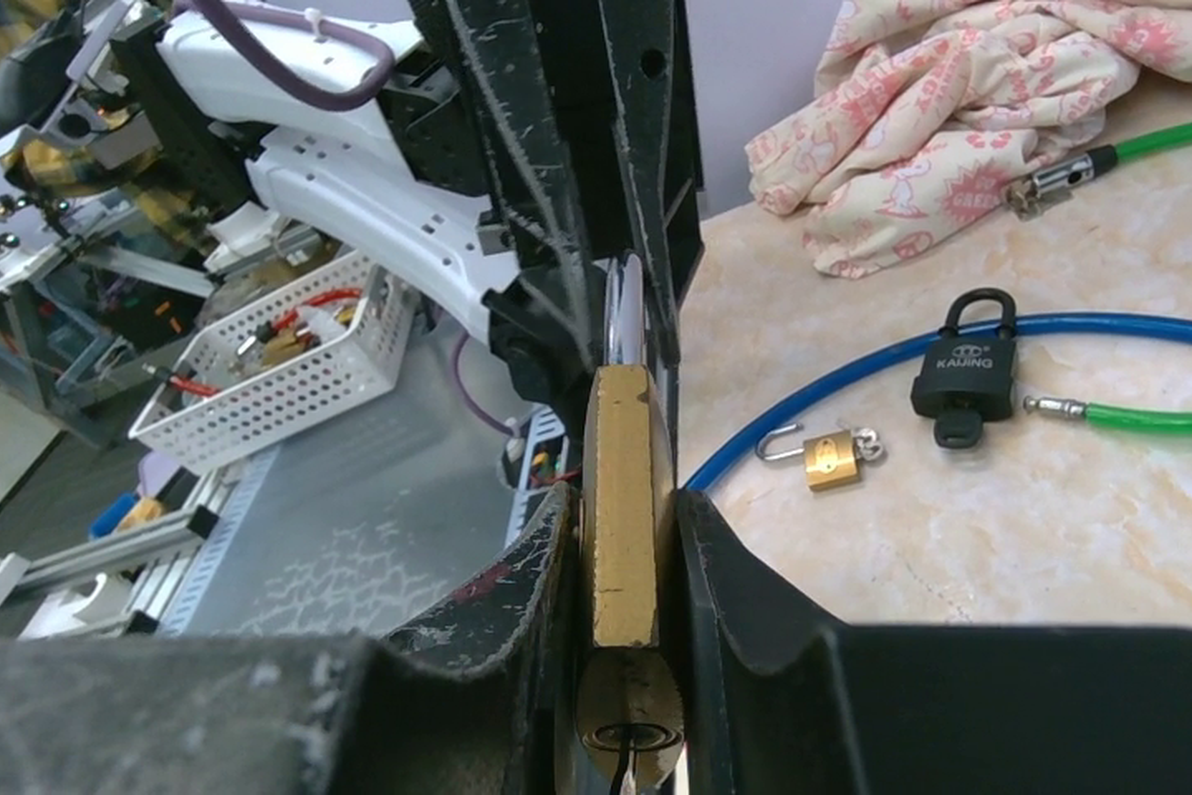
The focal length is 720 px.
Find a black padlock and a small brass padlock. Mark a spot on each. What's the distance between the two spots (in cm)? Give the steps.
Black padlock: pixel (961, 396), depth ~ 41.6 cm
Small brass padlock: pixel (833, 454), depth ~ 44.5 cm
Difference across the image ~ 7.6 cm
Depth difference = 44.5 - 41.6 = 2.9 cm
Total distance = sqrt(difference across the image**2 + depth difference**2) = sqrt(7.6**2 + 2.9**2) = 8.1 cm
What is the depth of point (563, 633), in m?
0.102
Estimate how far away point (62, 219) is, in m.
2.423
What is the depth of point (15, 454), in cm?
335.8
